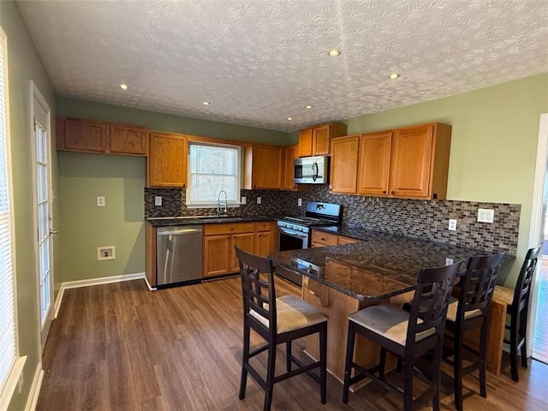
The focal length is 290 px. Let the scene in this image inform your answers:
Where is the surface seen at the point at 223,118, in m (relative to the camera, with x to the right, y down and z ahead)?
(-0.77, -1.31, 4.40)

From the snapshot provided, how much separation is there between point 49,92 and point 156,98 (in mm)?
1004

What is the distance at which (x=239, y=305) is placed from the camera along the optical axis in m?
3.41

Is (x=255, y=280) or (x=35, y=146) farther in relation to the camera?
(x=35, y=146)

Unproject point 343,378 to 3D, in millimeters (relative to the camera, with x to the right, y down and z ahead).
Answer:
(501, 1246, 2100)

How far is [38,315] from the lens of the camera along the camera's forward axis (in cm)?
209

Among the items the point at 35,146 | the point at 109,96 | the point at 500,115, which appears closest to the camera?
the point at 35,146

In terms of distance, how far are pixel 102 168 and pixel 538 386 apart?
4.90 metres

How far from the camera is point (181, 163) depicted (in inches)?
162

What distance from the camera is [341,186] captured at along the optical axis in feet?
13.0

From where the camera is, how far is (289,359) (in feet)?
6.82

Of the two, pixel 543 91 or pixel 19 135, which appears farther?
pixel 543 91

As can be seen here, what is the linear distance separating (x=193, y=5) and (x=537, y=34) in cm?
206

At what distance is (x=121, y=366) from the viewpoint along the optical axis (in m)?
2.25

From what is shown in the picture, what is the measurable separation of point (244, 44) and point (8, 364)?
2.28 meters

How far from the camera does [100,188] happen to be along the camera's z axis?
12.7 feet

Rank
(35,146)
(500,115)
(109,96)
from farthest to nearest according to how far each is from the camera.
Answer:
(109,96) > (500,115) > (35,146)

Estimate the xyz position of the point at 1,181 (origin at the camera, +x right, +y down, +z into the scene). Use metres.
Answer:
(-1.30, -0.12, 1.39)

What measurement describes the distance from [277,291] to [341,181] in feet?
5.58

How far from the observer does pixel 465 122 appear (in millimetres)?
2926

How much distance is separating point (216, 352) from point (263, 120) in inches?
128

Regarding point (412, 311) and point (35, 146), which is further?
point (35, 146)

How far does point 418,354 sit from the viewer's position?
5.37ft
